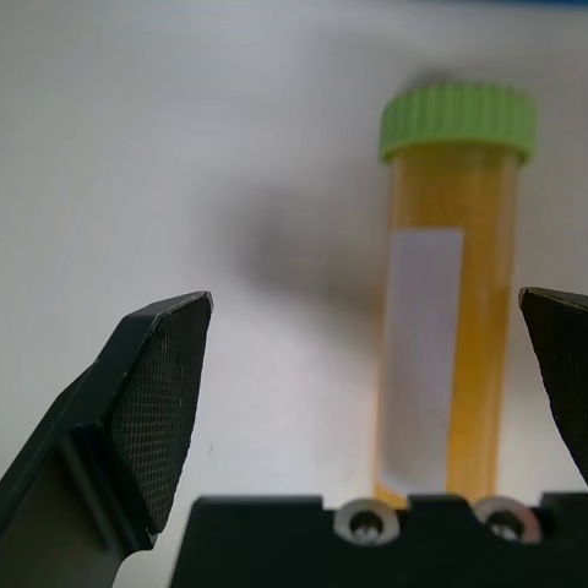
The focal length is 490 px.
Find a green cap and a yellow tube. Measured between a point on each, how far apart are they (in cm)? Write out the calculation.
Green cap: at (448, 110), depth: about 10.8 cm
Yellow tube: at (452, 183), depth: about 11.0 cm
Gap in the image plane: about 1.6 cm
Depth gap = 11.0 - 10.8 = 0.2 cm
Straight-line distance = sqrt(gap in the image plane^2 + depth gap^2) = sqrt(1.6^2 + 0.2^2) = 1.6 cm
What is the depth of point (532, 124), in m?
0.12
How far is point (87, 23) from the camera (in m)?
0.15
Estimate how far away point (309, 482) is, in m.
0.14
